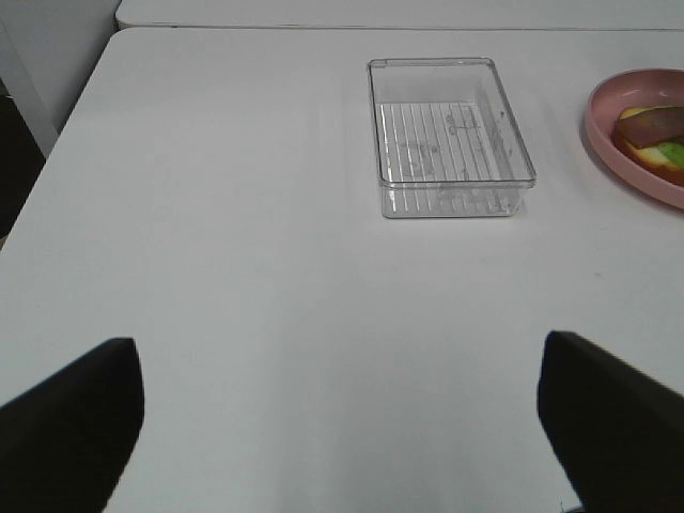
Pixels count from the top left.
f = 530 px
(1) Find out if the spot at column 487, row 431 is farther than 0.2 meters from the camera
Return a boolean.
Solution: True
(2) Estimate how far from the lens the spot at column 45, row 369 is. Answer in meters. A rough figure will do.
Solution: Approx. 0.38 meters
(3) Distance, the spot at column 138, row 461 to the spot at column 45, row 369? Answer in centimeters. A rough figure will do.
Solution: Approx. 10 centimeters
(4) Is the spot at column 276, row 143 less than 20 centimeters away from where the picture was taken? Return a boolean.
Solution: False
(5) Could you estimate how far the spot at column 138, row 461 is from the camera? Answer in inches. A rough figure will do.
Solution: Approx. 13 inches
